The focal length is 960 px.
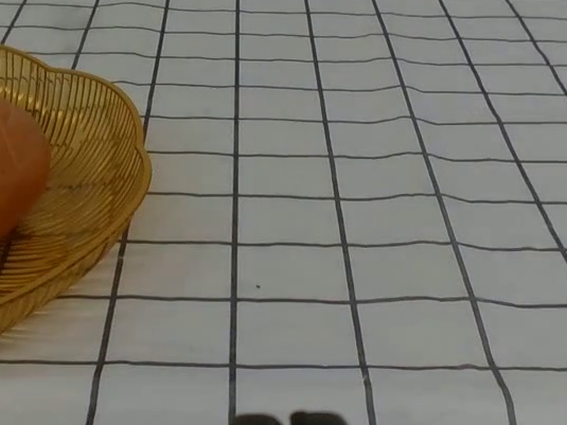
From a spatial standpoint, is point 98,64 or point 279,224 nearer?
point 279,224

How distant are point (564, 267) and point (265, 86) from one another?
21.6 cm

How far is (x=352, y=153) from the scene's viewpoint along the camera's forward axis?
49.3 centimetres

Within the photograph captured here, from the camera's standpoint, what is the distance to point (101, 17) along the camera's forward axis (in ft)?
2.077

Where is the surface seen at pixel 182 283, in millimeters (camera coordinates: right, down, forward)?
(-41, 29, 390)

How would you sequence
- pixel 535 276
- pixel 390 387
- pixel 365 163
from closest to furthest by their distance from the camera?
pixel 390 387 < pixel 535 276 < pixel 365 163

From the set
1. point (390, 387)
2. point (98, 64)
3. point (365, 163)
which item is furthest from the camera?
point (98, 64)

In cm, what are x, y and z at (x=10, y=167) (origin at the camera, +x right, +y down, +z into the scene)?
(-10.6, -1.7, 37.0)

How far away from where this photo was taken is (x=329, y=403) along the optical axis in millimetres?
335

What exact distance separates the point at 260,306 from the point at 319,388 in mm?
51

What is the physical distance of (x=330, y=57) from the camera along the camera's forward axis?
59.5 cm

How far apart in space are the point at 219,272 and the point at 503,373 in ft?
0.397

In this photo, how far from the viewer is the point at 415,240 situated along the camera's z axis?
426 millimetres

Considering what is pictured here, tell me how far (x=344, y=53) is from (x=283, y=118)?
0.332 feet

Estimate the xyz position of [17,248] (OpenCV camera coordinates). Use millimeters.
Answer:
(-112, 15, 403)

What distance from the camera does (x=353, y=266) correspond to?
0.406m

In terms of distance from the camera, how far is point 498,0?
69.7 centimetres

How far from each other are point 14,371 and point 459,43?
391 mm

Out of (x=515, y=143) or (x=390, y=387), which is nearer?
(x=390, y=387)

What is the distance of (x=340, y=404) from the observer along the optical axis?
0.335 m

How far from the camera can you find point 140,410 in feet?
1.072

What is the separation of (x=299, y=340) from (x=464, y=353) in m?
0.062

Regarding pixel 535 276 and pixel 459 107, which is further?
pixel 459 107
